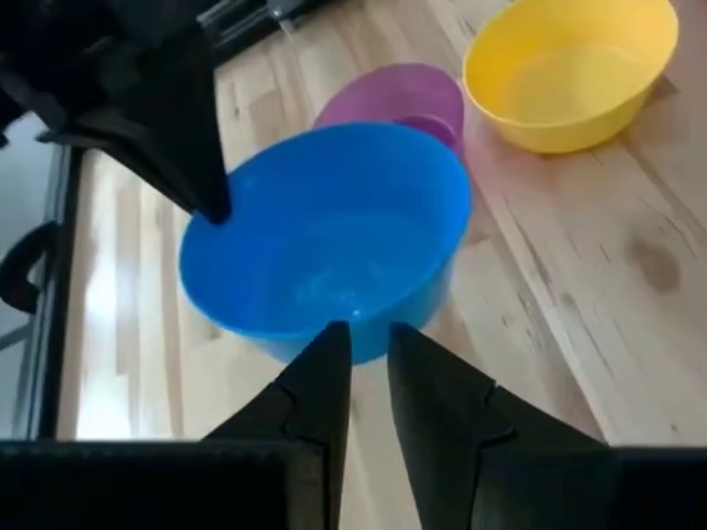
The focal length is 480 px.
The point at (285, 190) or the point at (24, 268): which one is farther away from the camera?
the point at (24, 268)
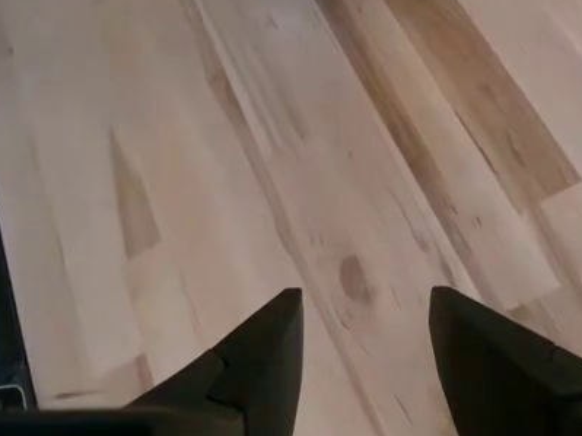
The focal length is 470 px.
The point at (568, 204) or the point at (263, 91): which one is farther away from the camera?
the point at (263, 91)
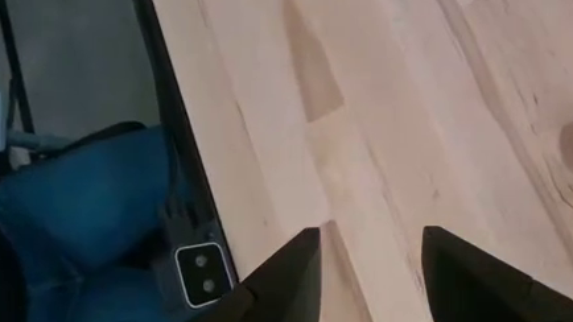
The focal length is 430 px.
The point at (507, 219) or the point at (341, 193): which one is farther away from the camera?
the point at (341, 193)
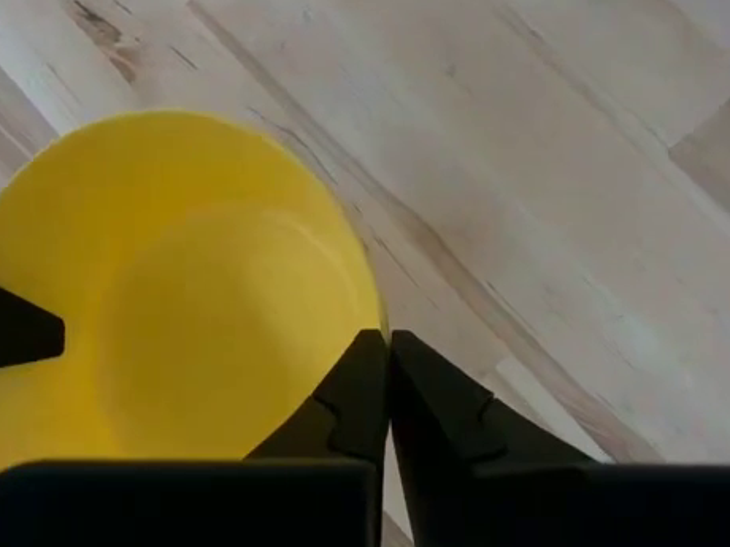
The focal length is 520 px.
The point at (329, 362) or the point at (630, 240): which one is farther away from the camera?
the point at (630, 240)
